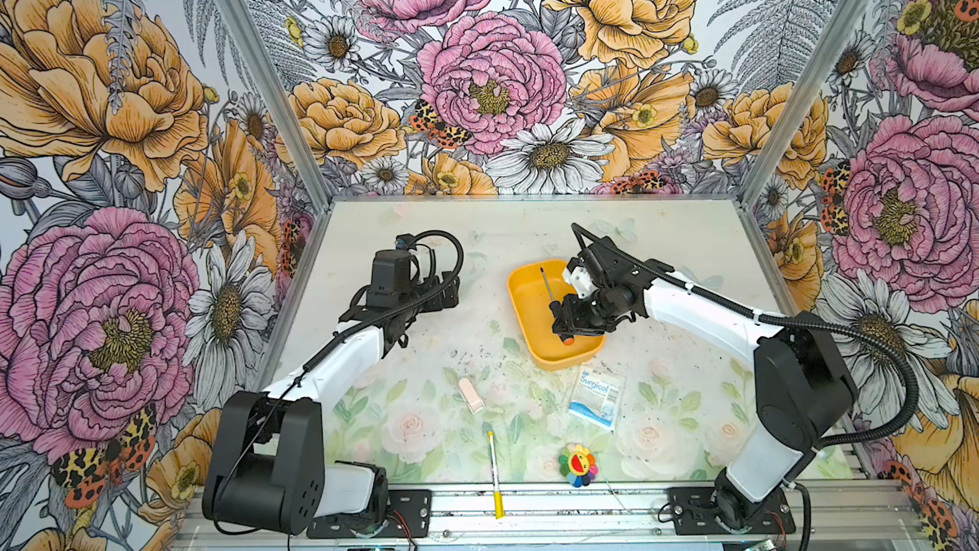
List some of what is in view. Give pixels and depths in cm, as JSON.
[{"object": "aluminium front rail", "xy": [628, 533], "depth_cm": 74.0}, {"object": "white blue packet", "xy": [597, 397], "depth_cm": 87.8}, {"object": "yellow white pen", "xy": [499, 500], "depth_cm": 76.6}, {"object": "rainbow flower toy", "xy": [576, 462], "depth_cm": 79.3}, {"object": "pink eraser", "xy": [471, 396], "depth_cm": 85.7}]
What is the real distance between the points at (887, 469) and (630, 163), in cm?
82.3
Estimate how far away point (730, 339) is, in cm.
53.4
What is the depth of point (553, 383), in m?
0.904
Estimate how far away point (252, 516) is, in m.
0.425
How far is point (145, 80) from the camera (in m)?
0.675
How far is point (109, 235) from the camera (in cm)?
61.8
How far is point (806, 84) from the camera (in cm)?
98.7
